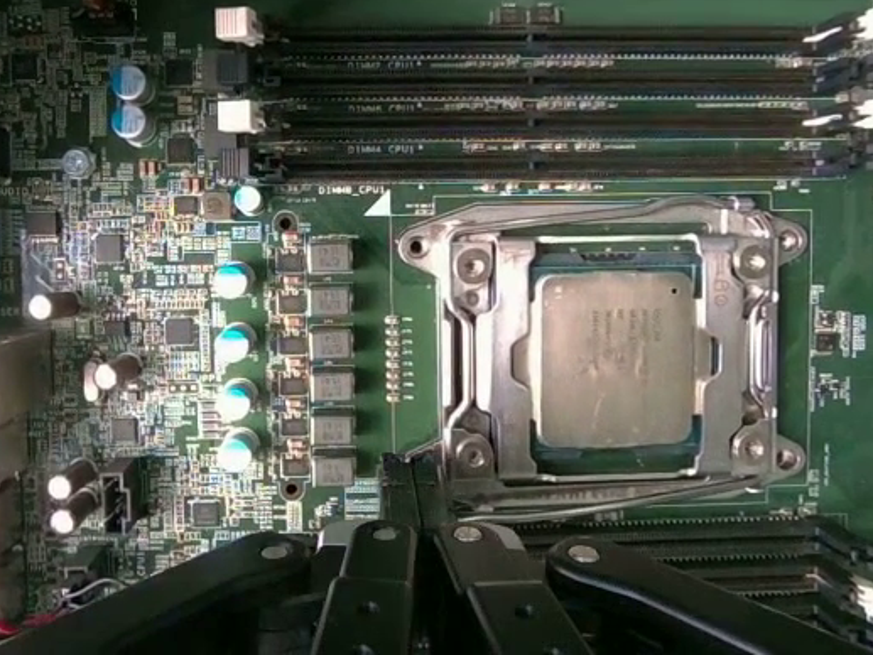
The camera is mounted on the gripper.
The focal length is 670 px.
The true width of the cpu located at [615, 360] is 0.041 metres.
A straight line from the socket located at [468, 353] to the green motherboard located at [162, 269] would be 0.079 metres long.
